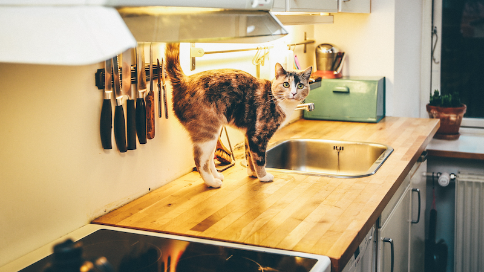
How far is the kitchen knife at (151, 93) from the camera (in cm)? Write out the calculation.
Edge pixels: (150, 45), (151, 138)
True size parallel to the image plane: about 31.1 cm
Apparent size = sqrt((151 - 150)^2 + (138 - 45)^2) = 93 px
Focal length: about 440 px
Distance from the camera = focal length * true size / apparent size = 440 * 31.1 / 93 = 147.1 cm
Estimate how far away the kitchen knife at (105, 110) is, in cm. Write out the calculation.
Edge pixels: (106, 60), (106, 149)
True size parallel to the image plane: about 25.7 cm
Apparent size = 149 - 60 = 89 px
Distance from the camera = focal length * true size / apparent size = 440 * 25.7 / 89 = 127.1 cm
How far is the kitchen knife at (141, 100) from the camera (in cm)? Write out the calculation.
Edge pixels: (141, 44), (141, 143)
True size parallel to the image plane: about 31.4 cm
Apparent size = 143 - 44 = 99 px
Distance from the camera = focal length * true size / apparent size = 440 * 31.4 / 99 = 139.6 cm
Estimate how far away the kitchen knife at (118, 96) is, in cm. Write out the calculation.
Edge pixels: (113, 57), (121, 152)
True size parallel to the image plane: about 28.4 cm
Apparent size = sqrt((121 - 113)^2 + (152 - 57)^2) = 95 px
Distance from the camera = focal length * true size / apparent size = 440 * 28.4 / 95 = 131.5 cm
